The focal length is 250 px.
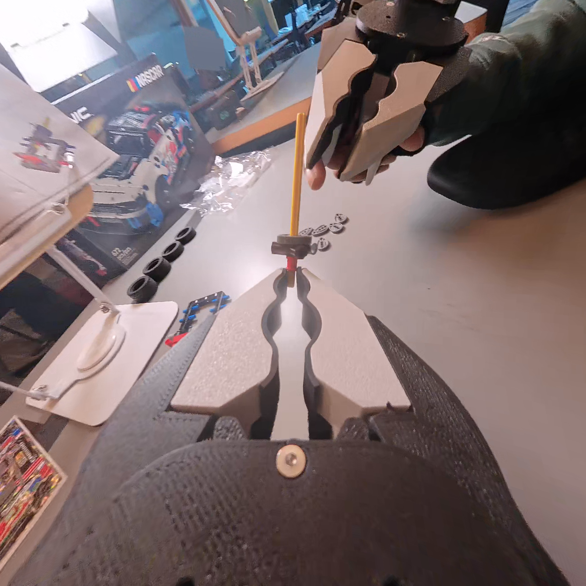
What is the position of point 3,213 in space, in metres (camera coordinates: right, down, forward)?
(-0.285, -0.078, 0.242)

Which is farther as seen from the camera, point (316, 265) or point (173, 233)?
point (173, 233)

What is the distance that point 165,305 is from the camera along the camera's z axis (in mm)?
367

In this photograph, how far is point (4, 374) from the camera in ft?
4.80

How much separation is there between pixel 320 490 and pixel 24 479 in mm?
397

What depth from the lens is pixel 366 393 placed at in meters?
0.07

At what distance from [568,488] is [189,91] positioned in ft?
12.19

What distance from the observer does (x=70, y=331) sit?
1.475ft

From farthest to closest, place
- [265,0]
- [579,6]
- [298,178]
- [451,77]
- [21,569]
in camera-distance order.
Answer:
1. [265,0]
2. [579,6]
3. [21,569]
4. [451,77]
5. [298,178]

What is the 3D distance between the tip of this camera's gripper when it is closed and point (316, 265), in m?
0.14

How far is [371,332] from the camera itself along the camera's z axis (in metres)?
0.09

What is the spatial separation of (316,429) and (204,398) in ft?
0.45

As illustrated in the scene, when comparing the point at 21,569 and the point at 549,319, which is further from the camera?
the point at 21,569

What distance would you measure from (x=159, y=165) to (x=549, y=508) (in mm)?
711

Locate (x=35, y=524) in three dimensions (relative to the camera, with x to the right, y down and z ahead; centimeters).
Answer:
(-23.1, 20.8, 22.1)

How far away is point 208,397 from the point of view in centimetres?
6.6

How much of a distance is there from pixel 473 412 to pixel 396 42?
239mm

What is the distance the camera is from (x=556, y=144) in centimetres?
22.9

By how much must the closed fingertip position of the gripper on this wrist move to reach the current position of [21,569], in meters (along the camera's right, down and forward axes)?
(-0.220, 0.239, 0.047)

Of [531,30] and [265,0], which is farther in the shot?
[265,0]

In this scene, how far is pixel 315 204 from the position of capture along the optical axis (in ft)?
1.25

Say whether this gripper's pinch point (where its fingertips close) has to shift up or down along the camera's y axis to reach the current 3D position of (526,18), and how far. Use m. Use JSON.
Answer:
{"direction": "up", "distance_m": 0.260}

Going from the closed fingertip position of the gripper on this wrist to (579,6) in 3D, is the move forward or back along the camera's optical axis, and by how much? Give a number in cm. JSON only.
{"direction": "forward", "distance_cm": 7.5}

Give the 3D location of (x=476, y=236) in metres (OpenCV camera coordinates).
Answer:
(0.169, -0.052, 0.226)

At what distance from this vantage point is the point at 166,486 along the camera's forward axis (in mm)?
46

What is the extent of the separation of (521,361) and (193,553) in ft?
0.65

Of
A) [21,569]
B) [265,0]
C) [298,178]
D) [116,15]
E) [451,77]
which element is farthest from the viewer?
[265,0]
